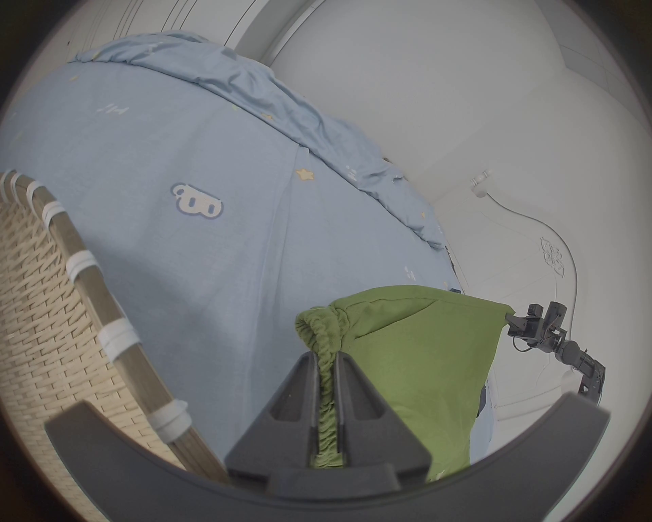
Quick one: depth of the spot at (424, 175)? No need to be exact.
Estimated at 1.42 metres.
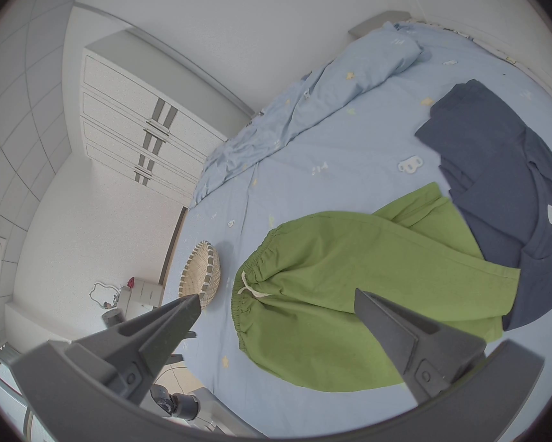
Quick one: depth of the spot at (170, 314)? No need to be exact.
Estimated at 0.06 metres.
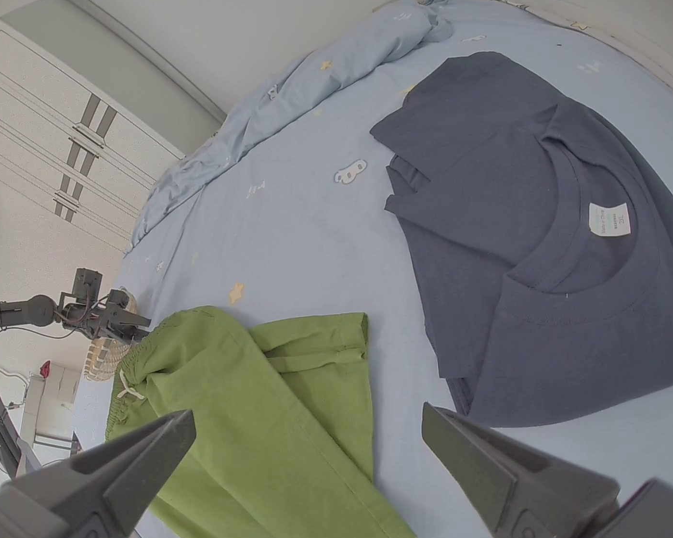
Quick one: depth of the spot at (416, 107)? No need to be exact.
Estimated at 0.32 metres.
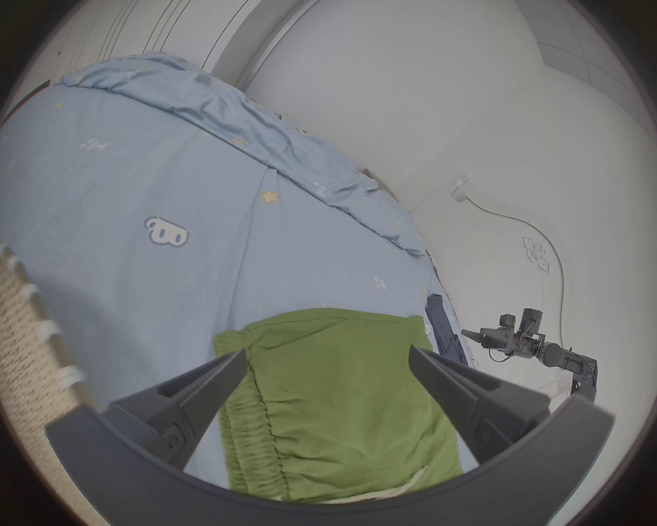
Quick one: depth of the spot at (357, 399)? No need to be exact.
Estimated at 0.18 metres.
